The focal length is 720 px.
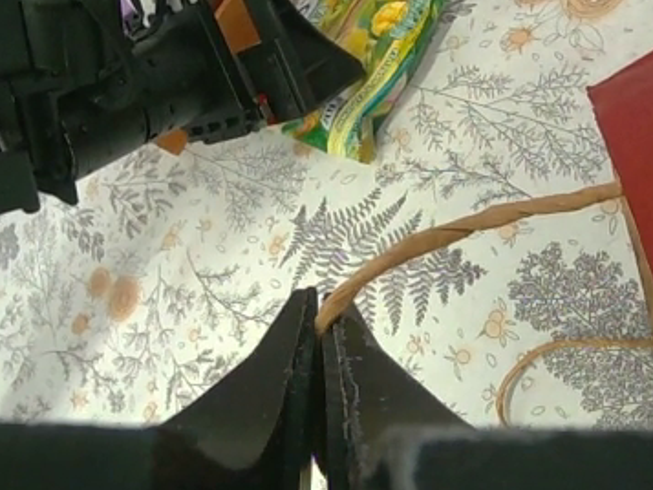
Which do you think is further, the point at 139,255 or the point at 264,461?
the point at 139,255

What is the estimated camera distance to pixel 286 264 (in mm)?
524

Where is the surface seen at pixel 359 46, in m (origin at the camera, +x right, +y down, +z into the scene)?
(0.023, -0.142, 0.507)

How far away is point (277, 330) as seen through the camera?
0.115 meters

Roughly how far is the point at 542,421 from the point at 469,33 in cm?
26.4

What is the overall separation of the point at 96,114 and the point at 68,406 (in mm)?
331

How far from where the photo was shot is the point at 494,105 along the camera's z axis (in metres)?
0.464

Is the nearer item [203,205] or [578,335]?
[578,335]

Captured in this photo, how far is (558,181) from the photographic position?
424 mm

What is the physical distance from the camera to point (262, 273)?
1.754 feet

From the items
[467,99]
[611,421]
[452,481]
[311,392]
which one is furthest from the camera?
[467,99]

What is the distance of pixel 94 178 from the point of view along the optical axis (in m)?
0.692

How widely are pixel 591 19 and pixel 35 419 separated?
550 mm

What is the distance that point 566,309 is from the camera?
400 mm

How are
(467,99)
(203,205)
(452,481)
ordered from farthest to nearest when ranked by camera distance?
1. (203,205)
2. (467,99)
3. (452,481)

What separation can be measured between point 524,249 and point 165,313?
29.7 cm

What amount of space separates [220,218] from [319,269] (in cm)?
11.4

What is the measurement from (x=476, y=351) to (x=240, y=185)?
24.5cm

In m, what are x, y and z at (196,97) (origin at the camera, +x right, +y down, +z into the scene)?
(-0.077, -0.088, 0.422)

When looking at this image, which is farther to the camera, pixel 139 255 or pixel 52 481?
pixel 139 255

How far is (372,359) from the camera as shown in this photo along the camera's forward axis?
0.102 meters

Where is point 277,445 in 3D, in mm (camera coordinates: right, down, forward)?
(-5, 19, 70)

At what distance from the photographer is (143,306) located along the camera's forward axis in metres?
0.597
